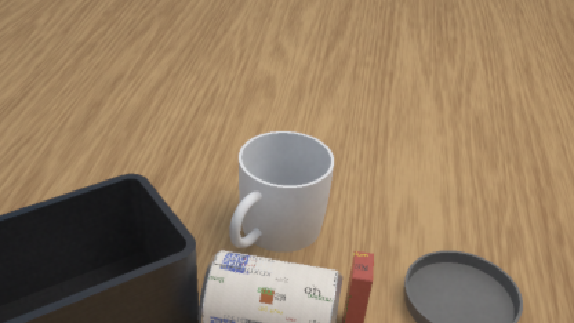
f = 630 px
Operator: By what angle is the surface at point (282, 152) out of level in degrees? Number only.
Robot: 89
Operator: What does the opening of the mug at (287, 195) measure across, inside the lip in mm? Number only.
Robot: 86
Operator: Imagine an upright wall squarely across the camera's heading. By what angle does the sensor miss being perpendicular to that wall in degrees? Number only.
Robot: 54
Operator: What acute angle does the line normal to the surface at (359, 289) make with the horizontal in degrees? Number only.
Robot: 0
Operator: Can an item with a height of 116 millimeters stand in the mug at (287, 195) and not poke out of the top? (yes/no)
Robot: no
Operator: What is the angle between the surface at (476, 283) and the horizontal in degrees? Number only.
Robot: 0
